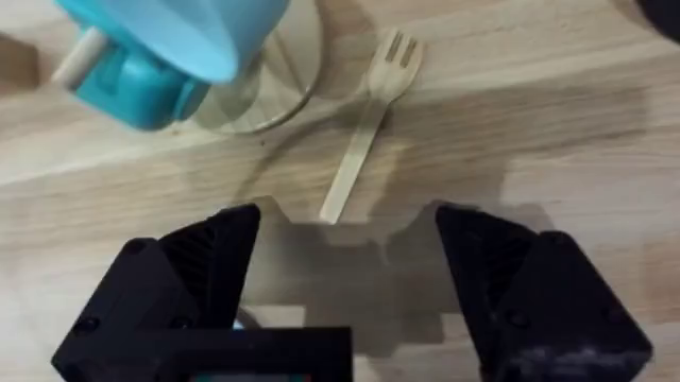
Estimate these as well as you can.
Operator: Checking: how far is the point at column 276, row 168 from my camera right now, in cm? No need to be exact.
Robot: Estimated at 22 centimetres.
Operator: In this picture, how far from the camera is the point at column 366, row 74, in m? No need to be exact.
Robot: Somewhere near 0.22 metres.
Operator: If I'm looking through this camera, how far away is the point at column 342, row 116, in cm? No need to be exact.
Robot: About 22 centimetres from the camera.
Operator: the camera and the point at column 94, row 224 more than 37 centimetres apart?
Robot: No.
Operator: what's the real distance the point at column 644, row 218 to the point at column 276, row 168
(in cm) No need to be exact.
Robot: About 20 centimetres.
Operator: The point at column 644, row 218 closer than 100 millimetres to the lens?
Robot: No.
